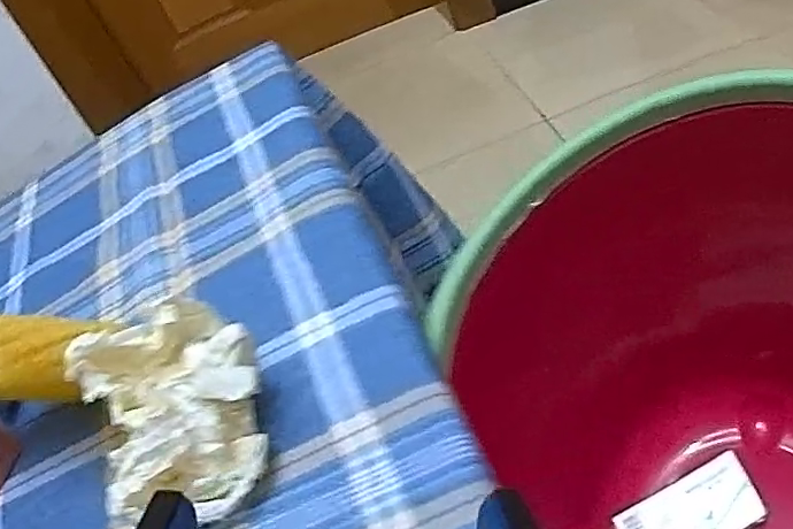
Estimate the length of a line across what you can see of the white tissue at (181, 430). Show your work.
True size ≈ 6.5 cm
Edges: (146, 314), (209, 522)
Apparent size = √((209 − 146)² + (522 − 314)²) = 217 px
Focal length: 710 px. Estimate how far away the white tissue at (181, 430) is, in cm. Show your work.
Distance = focal length × true size / apparent size = 710 × 6.5 / 217 = 21.3 cm
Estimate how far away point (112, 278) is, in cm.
32.3
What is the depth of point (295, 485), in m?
0.20
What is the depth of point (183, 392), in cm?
19.8
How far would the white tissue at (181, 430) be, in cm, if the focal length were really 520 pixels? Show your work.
Distance = focal length × true size / apparent size = 520 × 6.5 / 217 = 15.6 cm
